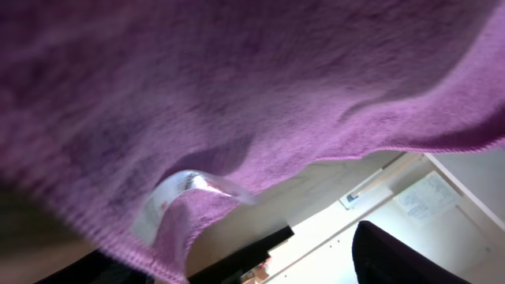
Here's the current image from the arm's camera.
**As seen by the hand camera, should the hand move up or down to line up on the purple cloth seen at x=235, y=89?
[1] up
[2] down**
1

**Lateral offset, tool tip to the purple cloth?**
Left 0.3 cm

